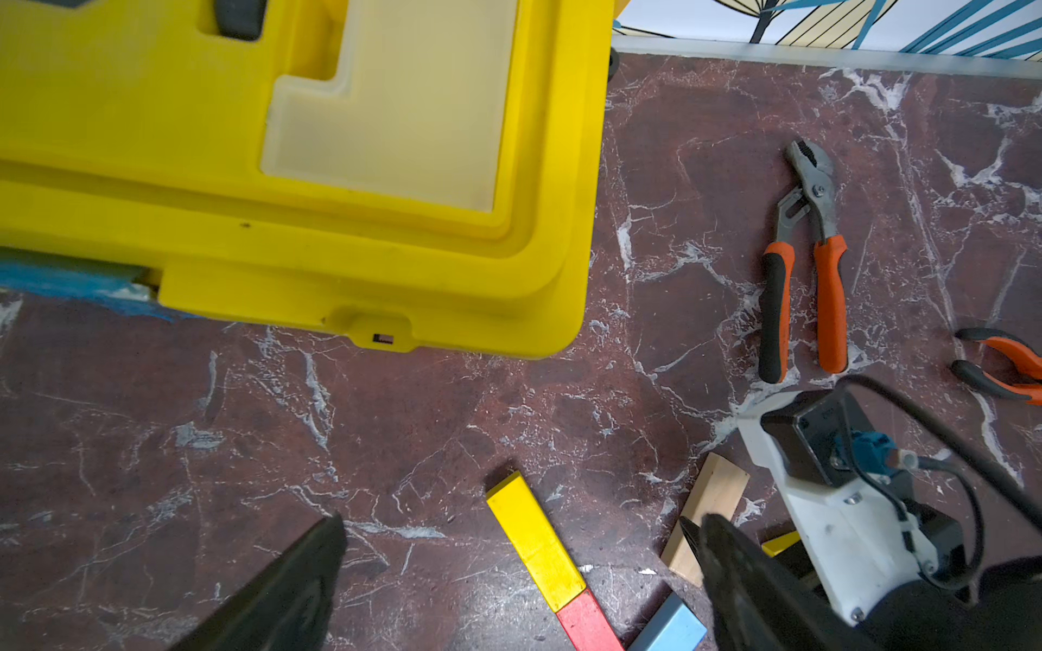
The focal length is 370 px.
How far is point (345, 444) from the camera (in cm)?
26.9
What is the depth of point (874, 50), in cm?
36.5
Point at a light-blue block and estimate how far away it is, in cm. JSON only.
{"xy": [671, 625], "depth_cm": 27.0}
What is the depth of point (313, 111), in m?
0.108
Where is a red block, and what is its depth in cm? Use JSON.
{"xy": [584, 622], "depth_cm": 26.4}
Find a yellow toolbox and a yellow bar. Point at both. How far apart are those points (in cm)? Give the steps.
Yellow toolbox: pixel (342, 174), depth: about 10.8 cm
Yellow bar: pixel (512, 500), depth: about 26.5 cm
Offset in the image plane: about 16.7 cm
Depth offset = 26.5 - 10.8 = 15.7 cm
Straight-line distance = sqrt(offset in the image plane^2 + depth offset^2) = sqrt(16.7^2 + 15.7^2) = 22.9 cm
